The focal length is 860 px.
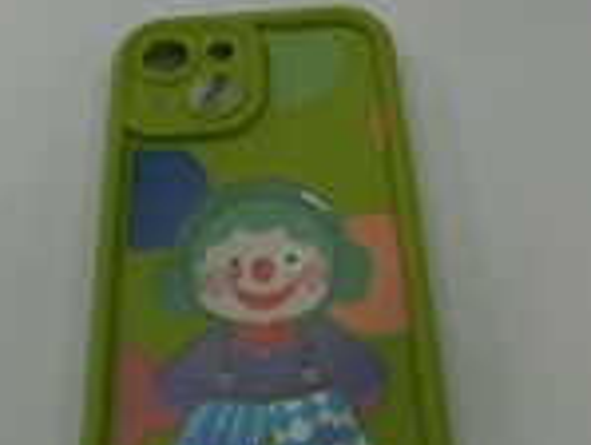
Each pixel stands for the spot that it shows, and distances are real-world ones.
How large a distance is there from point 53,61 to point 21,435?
10.9cm

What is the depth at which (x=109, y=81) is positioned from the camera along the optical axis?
0.793ft

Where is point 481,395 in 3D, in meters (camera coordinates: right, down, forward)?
(0.040, 0.037, 0.189)

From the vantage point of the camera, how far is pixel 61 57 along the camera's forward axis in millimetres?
247

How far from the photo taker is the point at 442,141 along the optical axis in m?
0.225

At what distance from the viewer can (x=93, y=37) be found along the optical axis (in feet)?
0.822

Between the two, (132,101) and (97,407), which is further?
(132,101)

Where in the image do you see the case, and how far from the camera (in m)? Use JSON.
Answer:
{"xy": [267, 319], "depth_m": 0.189}

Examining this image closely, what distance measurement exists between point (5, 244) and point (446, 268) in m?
0.109

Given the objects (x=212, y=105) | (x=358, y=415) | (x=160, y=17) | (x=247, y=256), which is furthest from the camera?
(x=160, y=17)

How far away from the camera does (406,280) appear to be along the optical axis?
7.55 inches

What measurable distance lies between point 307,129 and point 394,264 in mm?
43

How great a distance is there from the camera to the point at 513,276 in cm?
20.3

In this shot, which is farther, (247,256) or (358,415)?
(247,256)

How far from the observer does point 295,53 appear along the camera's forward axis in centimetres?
22.7

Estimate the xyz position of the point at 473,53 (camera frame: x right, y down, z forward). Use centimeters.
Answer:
(5.0, -4.7, 23.9)

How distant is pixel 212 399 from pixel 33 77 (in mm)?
115

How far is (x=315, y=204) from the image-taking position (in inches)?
8.01
